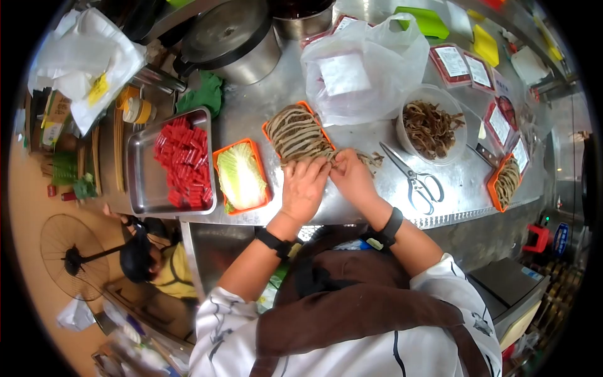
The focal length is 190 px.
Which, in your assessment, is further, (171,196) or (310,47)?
(171,196)

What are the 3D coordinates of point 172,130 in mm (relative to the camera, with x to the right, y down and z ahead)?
(-369, -146, 443)

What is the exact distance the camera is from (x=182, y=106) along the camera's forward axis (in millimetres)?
478

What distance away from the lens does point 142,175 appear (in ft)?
1.682

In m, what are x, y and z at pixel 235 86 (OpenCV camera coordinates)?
(-0.192, -0.269, 0.473)

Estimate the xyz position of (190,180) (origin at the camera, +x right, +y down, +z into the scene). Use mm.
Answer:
(-310, -6, 468)

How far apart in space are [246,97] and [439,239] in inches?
57.35

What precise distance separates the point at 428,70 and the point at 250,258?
646 millimetres

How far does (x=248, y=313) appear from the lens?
0.808 feet

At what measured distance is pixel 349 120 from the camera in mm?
413

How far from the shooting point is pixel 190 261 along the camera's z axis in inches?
23.69

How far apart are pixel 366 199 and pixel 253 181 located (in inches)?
9.64

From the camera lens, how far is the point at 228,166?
1.400 feet

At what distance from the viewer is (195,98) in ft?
1.469

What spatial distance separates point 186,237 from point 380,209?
2.103 ft

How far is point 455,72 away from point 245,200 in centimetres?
70.4

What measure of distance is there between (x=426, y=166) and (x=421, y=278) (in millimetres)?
277

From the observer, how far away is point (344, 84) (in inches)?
15.11

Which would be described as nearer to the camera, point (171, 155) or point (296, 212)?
point (296, 212)

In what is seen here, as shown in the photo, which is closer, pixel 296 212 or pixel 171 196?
pixel 296 212

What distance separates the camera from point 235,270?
30.5 cm
